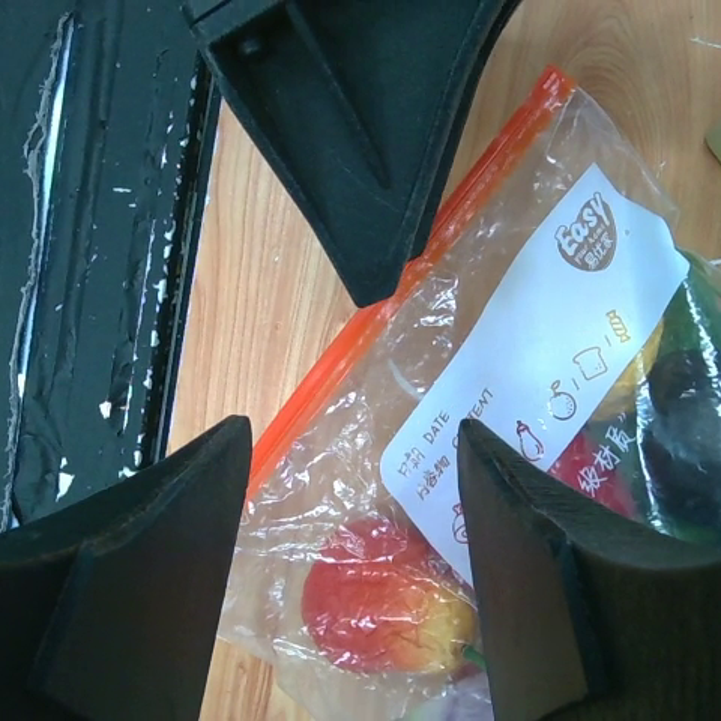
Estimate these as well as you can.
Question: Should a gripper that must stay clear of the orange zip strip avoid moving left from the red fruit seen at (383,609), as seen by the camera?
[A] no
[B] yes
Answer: A

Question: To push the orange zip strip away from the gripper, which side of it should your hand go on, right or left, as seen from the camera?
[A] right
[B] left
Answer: B

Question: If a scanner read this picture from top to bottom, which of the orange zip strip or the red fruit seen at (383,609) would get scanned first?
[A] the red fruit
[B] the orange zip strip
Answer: B

